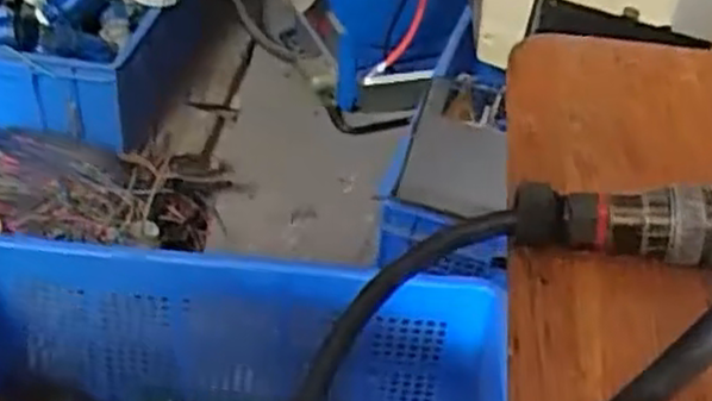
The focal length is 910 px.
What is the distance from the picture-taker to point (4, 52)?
1.496 metres

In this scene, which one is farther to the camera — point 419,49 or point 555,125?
point 419,49

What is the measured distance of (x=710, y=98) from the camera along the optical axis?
686 mm

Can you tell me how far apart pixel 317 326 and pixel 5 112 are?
0.809m

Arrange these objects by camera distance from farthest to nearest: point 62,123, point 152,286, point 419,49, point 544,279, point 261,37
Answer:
point 261,37, point 419,49, point 62,123, point 152,286, point 544,279

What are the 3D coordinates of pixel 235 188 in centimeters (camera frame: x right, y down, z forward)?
(-21.5, -2.1, 161.9)

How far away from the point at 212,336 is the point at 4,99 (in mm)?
728

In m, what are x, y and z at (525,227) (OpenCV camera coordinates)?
(0.102, 0.016, 0.551)

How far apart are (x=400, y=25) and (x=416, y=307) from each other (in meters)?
0.762

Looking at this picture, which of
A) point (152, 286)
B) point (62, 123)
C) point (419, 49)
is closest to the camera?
point (152, 286)

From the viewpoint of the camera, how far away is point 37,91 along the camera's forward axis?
150.1 centimetres

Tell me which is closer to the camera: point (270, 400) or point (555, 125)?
point (555, 125)

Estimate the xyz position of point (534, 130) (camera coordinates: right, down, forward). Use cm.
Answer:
(12.7, -5.0, 65.3)

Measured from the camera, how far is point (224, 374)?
1.050 metres

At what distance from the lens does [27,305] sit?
3.273ft

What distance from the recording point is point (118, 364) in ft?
3.421

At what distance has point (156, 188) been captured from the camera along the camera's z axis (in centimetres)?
157.7

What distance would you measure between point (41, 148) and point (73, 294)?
0.599m

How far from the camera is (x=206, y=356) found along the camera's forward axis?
1.036 metres

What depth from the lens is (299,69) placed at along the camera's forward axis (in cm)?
186.4

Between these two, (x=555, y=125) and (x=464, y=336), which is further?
(x=464, y=336)

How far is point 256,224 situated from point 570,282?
3.648 feet

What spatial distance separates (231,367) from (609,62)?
565 mm
